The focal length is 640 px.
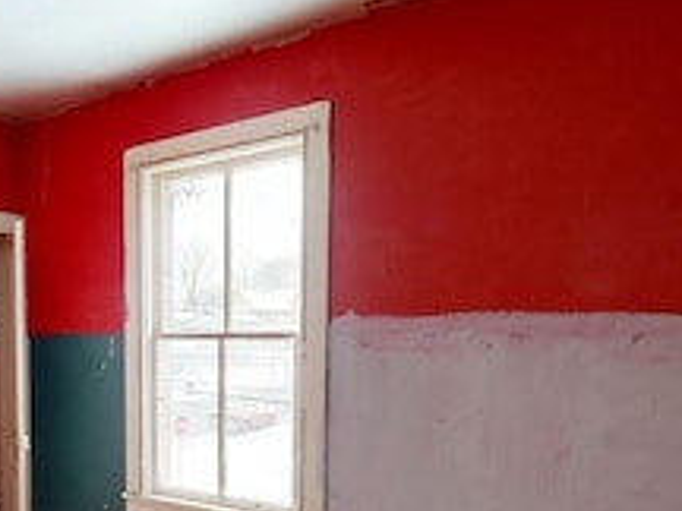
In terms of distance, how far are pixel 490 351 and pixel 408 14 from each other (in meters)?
1.24

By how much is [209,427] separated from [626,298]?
1.61 metres

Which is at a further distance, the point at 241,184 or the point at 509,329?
the point at 241,184

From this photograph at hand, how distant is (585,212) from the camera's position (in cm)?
249

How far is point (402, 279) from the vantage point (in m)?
2.65

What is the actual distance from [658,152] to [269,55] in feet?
4.55

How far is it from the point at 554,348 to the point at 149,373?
1.66m

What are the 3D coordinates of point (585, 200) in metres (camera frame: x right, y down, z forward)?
(0.66, -0.13, 2.49)

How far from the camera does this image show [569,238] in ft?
8.19

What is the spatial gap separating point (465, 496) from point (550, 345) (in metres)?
0.59

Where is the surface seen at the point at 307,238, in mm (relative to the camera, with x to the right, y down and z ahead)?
(-184, -53, 2752)

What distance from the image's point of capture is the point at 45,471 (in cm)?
315

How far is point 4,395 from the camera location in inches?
115

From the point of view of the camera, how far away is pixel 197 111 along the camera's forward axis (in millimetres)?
3018

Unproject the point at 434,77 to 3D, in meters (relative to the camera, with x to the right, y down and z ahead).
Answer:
(0.23, -0.59, 2.69)

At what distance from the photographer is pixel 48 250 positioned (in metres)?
3.23

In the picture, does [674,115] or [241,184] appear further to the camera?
[241,184]

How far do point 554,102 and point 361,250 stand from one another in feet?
2.38

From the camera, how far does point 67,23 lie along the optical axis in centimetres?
247

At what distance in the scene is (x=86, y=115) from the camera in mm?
3228
